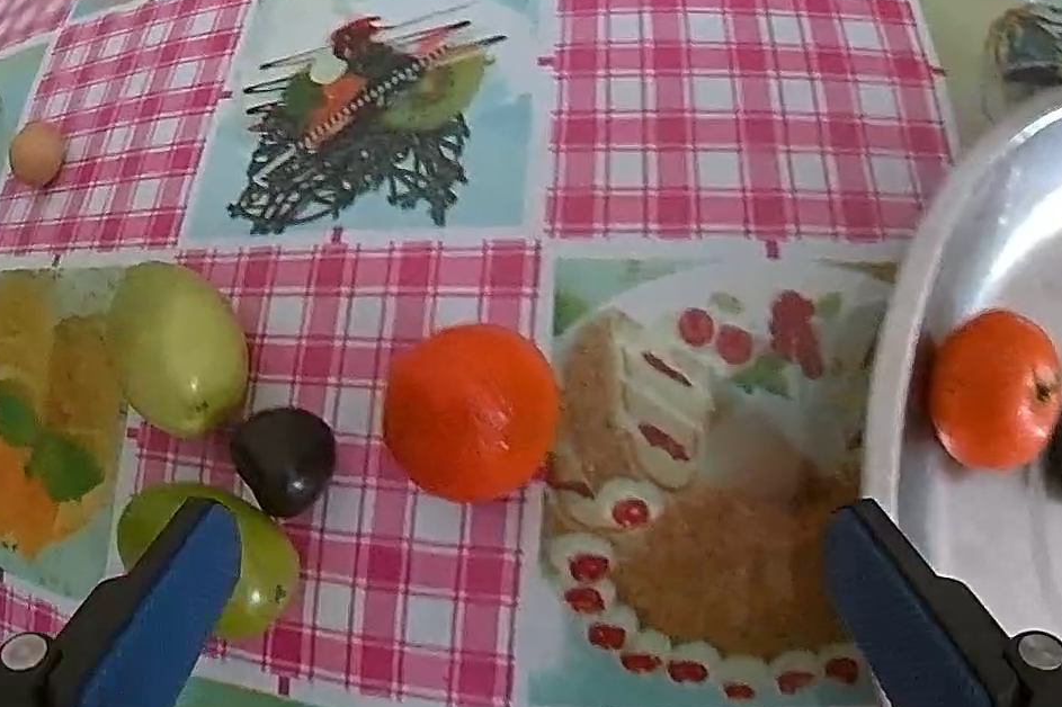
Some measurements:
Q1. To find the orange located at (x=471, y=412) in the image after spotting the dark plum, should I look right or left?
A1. right

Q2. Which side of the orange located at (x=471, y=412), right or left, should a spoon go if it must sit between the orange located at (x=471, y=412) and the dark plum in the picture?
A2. left

